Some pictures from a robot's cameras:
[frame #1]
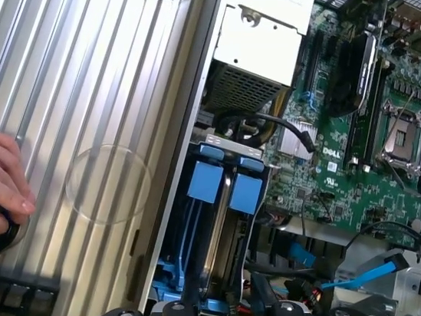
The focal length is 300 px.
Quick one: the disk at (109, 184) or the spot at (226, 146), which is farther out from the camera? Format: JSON {"estimate": "disk at (109, 184)"}
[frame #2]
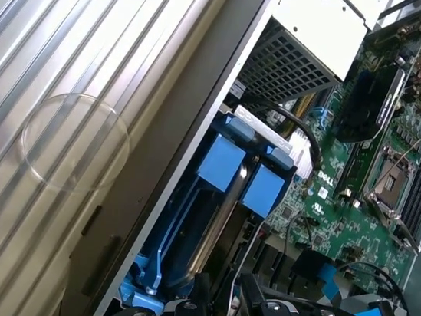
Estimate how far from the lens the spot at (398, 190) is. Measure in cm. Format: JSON {"estimate_cm": 42.6}
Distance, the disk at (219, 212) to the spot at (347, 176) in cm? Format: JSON {"estimate_cm": 26.4}
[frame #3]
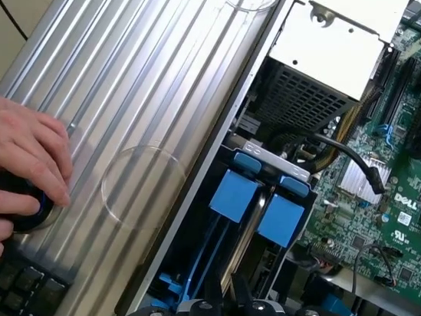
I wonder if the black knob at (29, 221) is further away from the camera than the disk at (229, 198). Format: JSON {"estimate": true}
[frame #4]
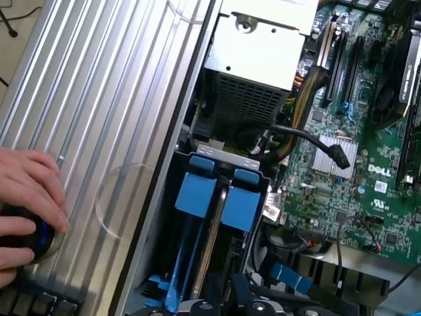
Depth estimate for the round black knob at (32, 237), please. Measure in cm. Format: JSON {"estimate_cm": 31.3}
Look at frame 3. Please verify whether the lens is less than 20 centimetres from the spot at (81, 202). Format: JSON {"estimate": false}
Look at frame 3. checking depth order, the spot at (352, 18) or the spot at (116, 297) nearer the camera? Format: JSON {"estimate": "spot at (352, 18)"}
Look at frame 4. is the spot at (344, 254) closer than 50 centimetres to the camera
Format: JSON {"estimate": true}
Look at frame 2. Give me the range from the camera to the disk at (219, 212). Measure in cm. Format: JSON {"estimate_cm": 17.6}
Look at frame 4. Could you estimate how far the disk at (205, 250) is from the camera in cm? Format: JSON {"estimate_cm": 20.6}
